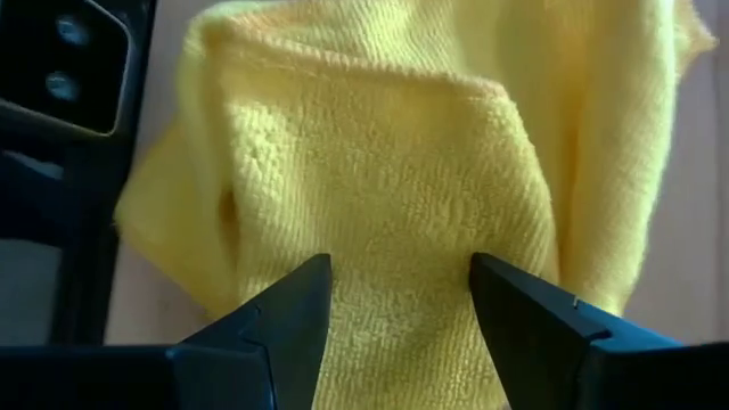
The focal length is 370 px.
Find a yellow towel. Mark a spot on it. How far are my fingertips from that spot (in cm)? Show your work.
Where the fingertips would meet: pixel (406, 268), depth ~ 10.9 cm
Yellow towel: pixel (403, 134), depth ~ 10.4 cm
Ahead = object depth - fingertip depth = 10.4 - 10.9 = -0.5 cm
Right of the fingertips ~ -0.1 cm
Down from the fingertips ~ -3.8 cm
Straight-line distance = sqrt(ahead**2 + right**2 + down**2) = sqrt((-0.5)**2 + (-0.1)**2 + (-3.8)**2) = 3.8 cm
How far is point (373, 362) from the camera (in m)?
0.102
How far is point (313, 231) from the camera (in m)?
0.104
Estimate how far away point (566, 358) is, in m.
0.063
